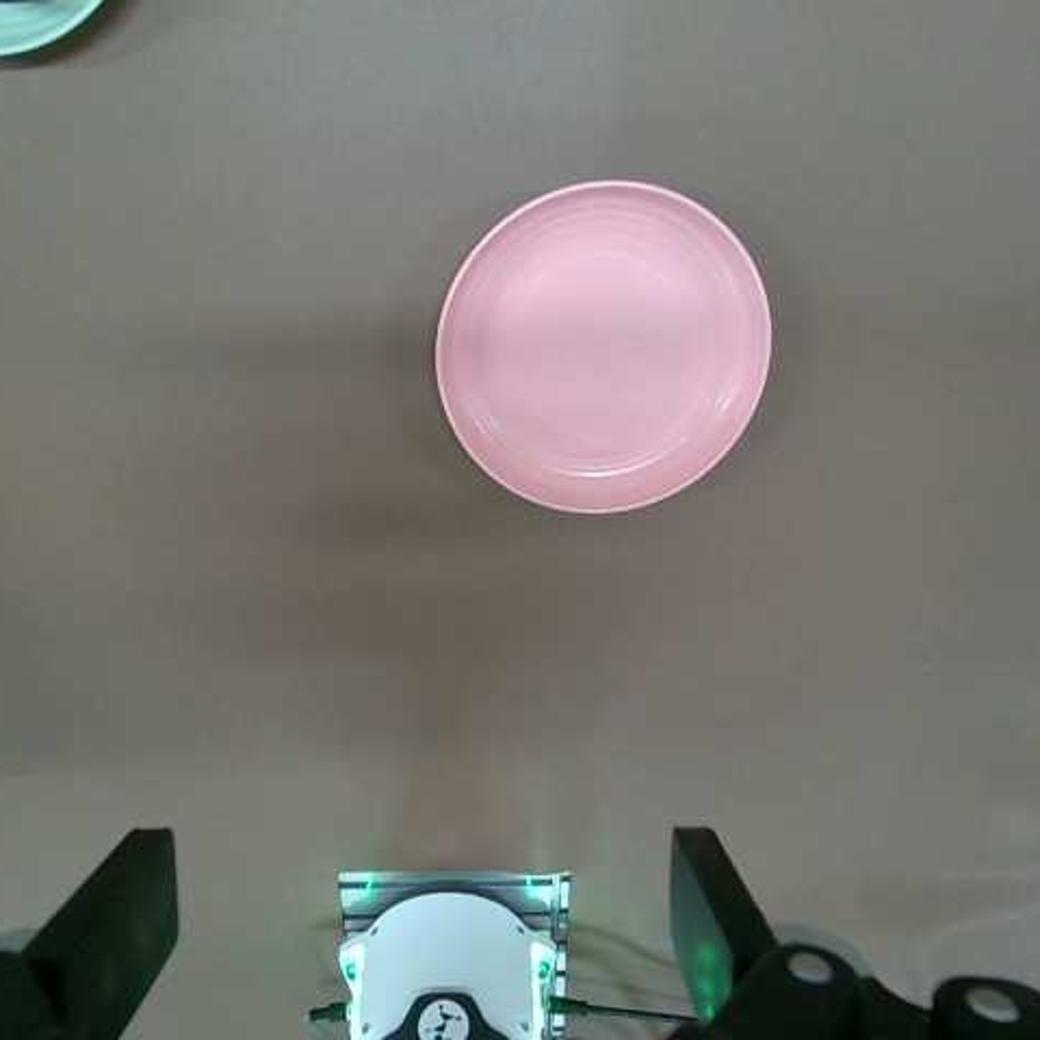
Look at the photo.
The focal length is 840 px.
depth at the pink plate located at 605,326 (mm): 510
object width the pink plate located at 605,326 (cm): 19.9
